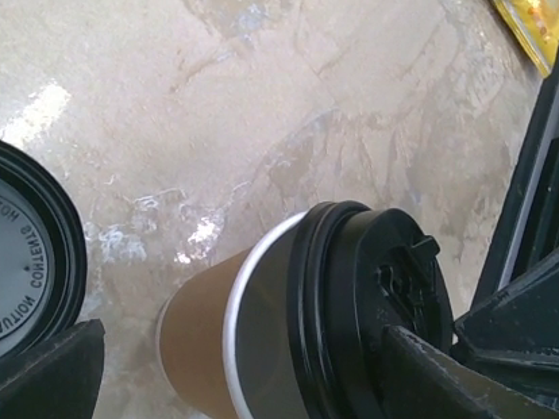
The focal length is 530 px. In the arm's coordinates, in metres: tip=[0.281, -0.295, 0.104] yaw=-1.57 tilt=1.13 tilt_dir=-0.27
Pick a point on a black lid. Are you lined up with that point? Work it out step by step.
Black lid: pixel (363, 276)
Going straight down, the gripper lands at: (229, 338)
Offset right in the picture ≈ 0.029 m
Offset up in the picture ≈ 0.017 m
Picture right, in the arm's axes = (cos(yaw), sin(yaw)) = (cos(-1.57), sin(-1.57)) = (0.001, -1.000)
Picture up, in the arm's axes = (-sin(yaw), cos(yaw)) = (1.000, 0.001)
Move = offset right × picture right + offset up × picture up = 0.029 × (0.001, -1.000) + 0.017 × (1.000, 0.001) = (0.017, -0.029) m
Target = tip + move = (0.281, -0.295) + (0.017, -0.029) = (0.298, -0.324) m
Distance to move = √(0.017² + (-0.029)²) = 0.034 m
Lined up (within 0.02 m)? 0.034 ≥ 0.02, so no
